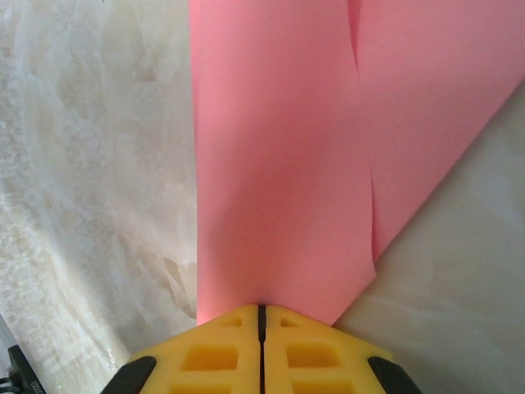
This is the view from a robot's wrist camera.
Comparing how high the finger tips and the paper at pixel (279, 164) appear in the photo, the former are lower.
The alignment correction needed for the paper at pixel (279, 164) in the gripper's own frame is 0.00 meters right and 0.05 meters up.
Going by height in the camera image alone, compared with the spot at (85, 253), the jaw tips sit lower.
